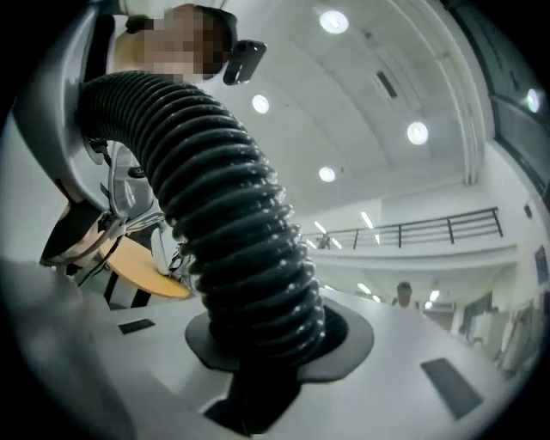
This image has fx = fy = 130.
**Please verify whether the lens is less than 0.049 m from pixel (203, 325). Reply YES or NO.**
NO

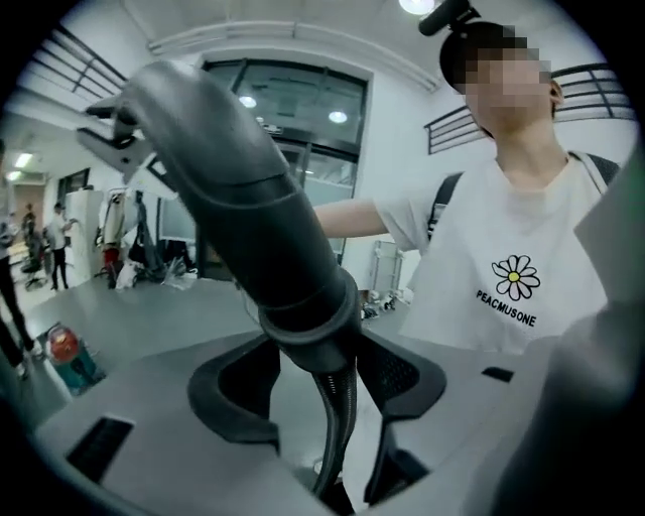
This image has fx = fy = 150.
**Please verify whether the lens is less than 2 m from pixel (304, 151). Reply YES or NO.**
NO

